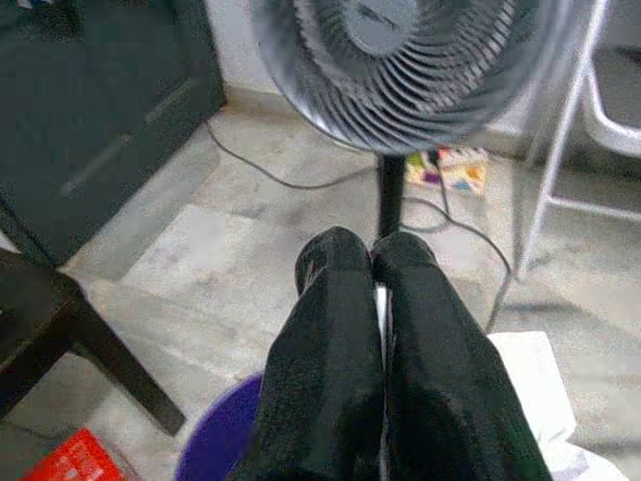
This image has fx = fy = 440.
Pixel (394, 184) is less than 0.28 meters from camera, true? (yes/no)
No
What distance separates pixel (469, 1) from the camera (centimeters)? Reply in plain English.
The distance from the camera to pixel (469, 1) is 34.0 centimeters.
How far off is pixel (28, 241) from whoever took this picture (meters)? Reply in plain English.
The range from the camera to pixel (28, 241) is 0.999 meters.
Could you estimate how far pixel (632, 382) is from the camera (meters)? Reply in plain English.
From the viewpoint of this photo, pixel (632, 382) is 0.810 meters away.
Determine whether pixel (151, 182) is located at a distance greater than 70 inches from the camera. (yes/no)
No
